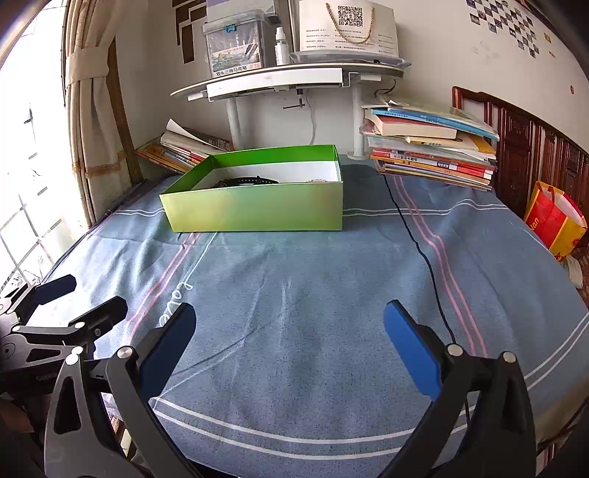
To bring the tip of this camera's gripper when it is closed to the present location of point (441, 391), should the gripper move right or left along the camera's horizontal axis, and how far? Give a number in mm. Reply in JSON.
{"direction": "right", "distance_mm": 44}

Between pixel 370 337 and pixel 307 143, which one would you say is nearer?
pixel 370 337

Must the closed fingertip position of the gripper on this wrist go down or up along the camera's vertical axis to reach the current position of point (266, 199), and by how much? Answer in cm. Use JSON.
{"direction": "up", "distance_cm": 8.8}

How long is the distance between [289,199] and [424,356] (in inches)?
9.75

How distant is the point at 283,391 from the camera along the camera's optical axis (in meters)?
0.148

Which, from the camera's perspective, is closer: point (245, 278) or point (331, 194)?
point (245, 278)

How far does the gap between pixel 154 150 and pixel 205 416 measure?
68.5 centimetres

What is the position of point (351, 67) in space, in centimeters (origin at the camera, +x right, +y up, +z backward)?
(10.1, 28.9, -29.0)

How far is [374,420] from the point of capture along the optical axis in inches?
4.64

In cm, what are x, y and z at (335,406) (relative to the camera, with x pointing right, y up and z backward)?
(3.3, -12.5, -13.4)

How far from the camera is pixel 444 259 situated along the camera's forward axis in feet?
0.769

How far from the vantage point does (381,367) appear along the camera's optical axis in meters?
0.154

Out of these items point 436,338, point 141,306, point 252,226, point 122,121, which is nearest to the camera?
point 436,338

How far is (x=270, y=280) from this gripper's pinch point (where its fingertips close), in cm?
12.3

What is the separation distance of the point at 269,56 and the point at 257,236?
1.410 feet

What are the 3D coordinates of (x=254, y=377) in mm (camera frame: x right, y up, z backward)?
(-30, -114, -159)

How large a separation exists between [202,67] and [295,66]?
0.438 meters

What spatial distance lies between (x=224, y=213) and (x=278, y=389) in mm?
241

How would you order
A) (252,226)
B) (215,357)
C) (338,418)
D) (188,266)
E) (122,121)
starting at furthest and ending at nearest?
(122,121)
(252,226)
(188,266)
(215,357)
(338,418)

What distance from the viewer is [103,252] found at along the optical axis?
1.076 feet

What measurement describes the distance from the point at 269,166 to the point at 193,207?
210mm

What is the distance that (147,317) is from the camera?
210 mm

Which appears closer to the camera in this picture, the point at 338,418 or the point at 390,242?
the point at 338,418

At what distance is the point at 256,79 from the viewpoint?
31.7cm

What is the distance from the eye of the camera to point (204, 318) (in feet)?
0.695

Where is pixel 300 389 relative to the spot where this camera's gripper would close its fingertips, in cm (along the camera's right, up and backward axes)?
(0.6, -8.1, -1.9)

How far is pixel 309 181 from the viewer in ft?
1.461
